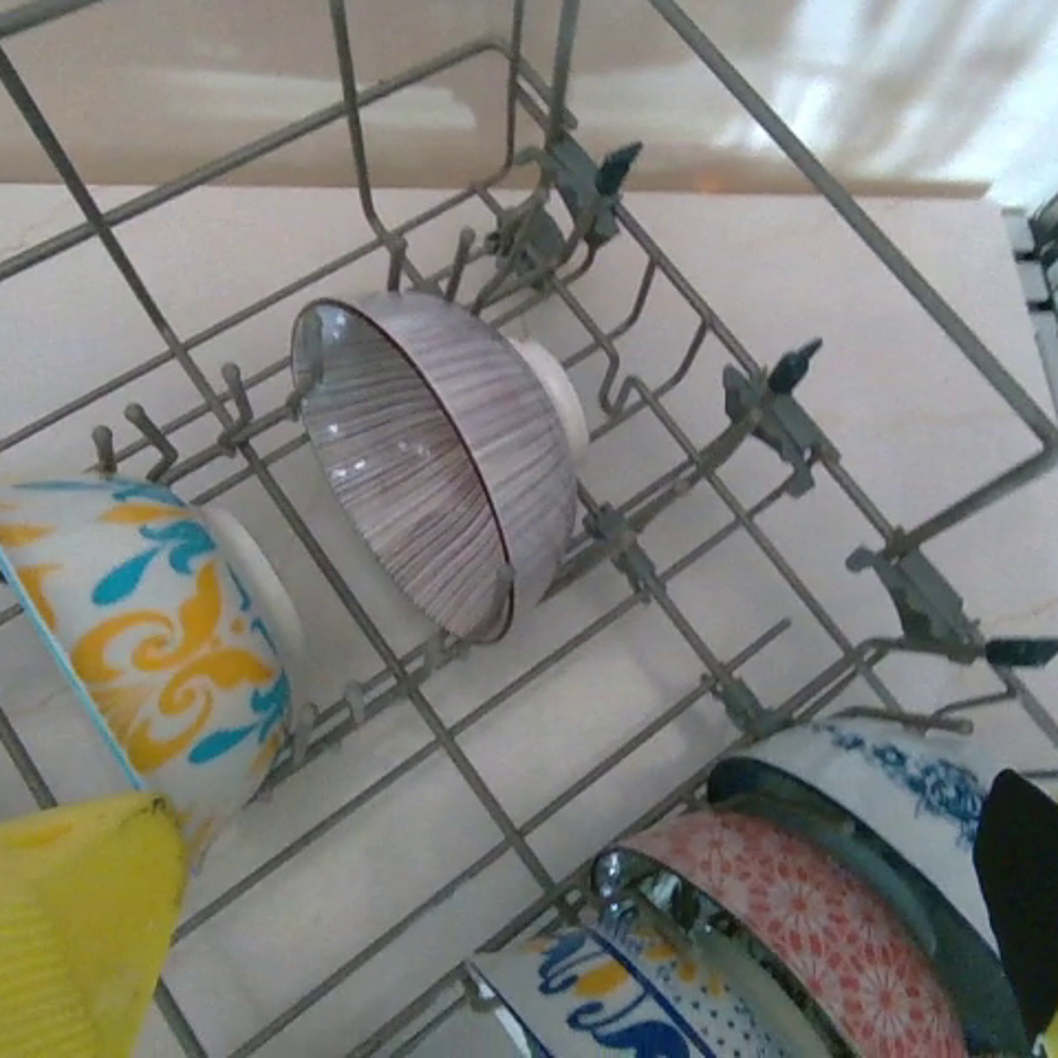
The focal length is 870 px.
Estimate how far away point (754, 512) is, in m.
0.327
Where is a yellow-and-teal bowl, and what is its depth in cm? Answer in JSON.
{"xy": [144, 627], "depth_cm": 18.7}
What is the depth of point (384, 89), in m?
0.292
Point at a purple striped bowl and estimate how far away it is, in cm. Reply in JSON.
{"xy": [430, 452], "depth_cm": 31.4}
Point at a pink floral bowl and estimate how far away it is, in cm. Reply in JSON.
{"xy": [805, 926], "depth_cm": 19.7}
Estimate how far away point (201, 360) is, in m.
0.337
